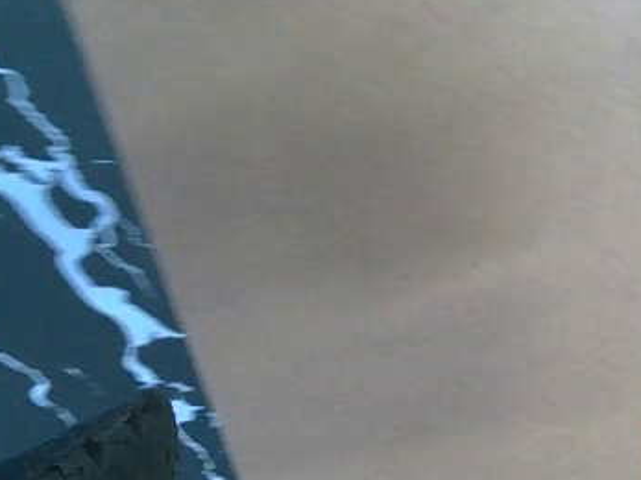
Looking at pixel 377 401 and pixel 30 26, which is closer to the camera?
pixel 30 26

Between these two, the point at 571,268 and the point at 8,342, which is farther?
the point at 8,342

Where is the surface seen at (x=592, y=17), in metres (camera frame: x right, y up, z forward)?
(0.055, 0.045, 0.159)

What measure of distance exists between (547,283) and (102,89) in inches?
4.34

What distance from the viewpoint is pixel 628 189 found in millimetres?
177

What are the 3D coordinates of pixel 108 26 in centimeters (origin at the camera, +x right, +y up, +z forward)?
(-4.1, 4.2, 16.8)

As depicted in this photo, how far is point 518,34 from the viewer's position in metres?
0.162

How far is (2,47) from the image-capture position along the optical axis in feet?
0.564

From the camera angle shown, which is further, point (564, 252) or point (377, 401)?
point (377, 401)

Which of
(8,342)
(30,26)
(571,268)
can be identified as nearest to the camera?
(30,26)

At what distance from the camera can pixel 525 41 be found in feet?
0.533

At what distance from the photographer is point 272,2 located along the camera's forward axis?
16.3 cm

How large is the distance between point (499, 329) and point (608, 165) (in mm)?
51

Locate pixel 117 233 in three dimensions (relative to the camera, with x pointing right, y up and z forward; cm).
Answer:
(-4.6, 0.1, 19.4)

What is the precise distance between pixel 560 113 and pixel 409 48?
0.035m

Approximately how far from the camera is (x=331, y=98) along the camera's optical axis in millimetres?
172

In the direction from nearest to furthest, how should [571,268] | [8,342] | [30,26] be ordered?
[30,26] < [571,268] < [8,342]

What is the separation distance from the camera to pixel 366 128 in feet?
0.574

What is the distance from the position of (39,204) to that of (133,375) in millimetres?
53

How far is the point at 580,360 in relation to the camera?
20.5 cm

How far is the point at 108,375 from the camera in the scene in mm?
217

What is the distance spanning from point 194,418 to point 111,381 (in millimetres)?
24

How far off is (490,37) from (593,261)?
0.201 ft
